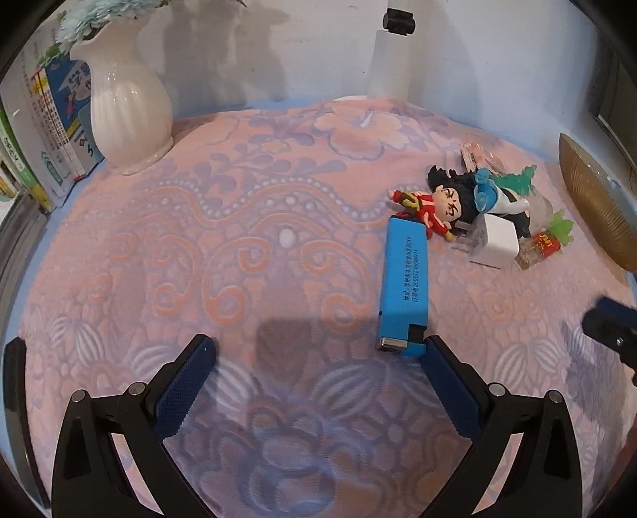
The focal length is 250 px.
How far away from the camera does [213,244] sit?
13.9 centimetres

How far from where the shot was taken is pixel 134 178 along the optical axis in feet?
0.58

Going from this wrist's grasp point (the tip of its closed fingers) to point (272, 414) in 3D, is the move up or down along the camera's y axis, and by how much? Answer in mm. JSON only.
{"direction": "down", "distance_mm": 30}

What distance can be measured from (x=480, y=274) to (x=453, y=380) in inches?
3.44

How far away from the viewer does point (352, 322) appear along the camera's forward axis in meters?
0.12

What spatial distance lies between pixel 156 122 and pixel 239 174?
11.7 centimetres

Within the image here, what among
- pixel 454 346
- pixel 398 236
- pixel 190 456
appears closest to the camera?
pixel 190 456

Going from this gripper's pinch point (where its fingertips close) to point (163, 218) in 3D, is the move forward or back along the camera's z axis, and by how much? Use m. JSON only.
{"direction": "forward", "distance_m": 0.019}

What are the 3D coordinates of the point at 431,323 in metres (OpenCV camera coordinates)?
(0.060, 0.030, 0.115)

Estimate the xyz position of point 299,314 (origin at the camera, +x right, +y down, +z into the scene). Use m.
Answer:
(-0.008, 0.024, 0.118)

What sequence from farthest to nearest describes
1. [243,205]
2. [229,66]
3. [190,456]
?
[229,66], [243,205], [190,456]

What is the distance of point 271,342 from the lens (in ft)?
0.36

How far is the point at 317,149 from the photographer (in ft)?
0.64

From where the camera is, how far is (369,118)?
203mm

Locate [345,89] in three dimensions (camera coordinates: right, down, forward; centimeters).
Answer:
(4.3, -25.2, 28.4)

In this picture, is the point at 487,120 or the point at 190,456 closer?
the point at 190,456

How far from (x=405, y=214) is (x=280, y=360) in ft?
0.38

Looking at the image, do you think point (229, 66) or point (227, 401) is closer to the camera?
point (227, 401)

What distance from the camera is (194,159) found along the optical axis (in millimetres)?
186

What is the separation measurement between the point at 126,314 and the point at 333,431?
0.13 metres

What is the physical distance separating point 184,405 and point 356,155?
203mm

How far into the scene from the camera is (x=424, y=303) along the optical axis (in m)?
0.11

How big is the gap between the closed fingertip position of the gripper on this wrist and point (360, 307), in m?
0.03

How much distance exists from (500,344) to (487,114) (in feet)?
1.26

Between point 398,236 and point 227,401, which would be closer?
point 227,401

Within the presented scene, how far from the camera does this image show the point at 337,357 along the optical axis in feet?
0.35

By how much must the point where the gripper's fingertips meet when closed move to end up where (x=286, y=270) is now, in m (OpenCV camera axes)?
(-0.015, -0.032, 0.000)
